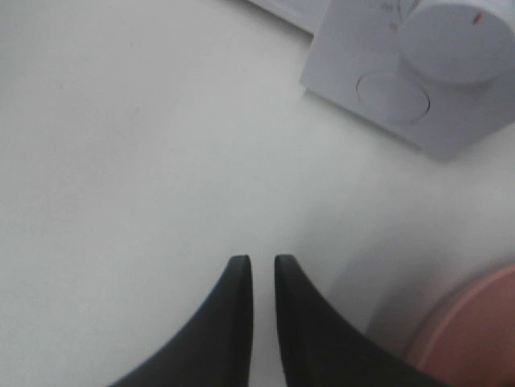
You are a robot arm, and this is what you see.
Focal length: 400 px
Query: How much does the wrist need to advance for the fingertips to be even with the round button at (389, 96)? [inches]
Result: In the gripper's forward direction, the gap from the tips to the round button at (389, 96) measures 3 inches.
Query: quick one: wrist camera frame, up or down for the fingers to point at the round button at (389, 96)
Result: Judging by the wrist camera, the tool tip reaches alignment with the round button at (389, 96) by moving up.
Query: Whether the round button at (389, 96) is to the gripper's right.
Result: Yep.
